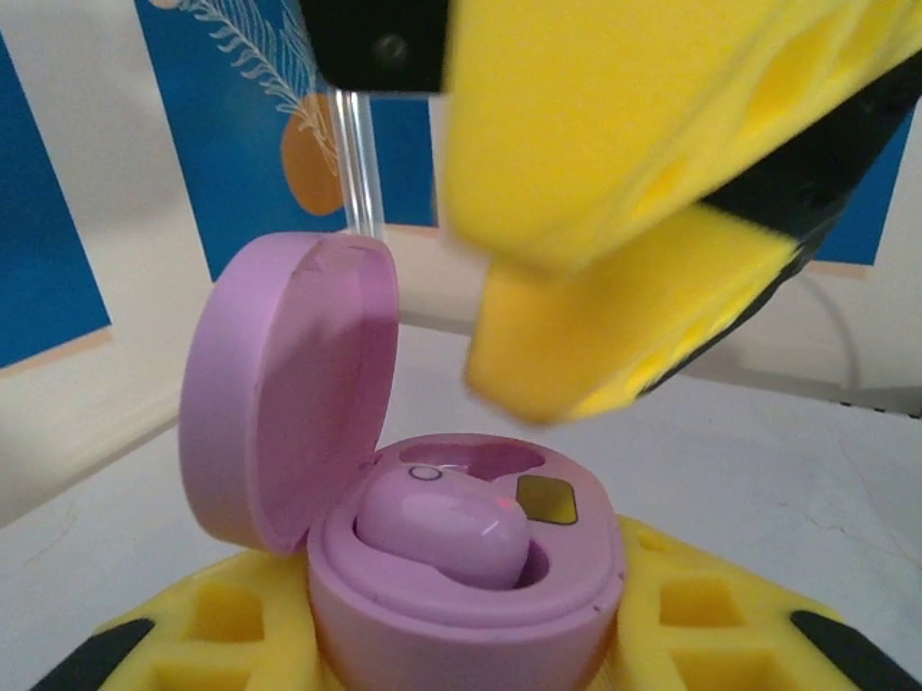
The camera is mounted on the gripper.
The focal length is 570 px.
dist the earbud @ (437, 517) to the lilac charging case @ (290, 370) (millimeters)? Approx. 30 mm
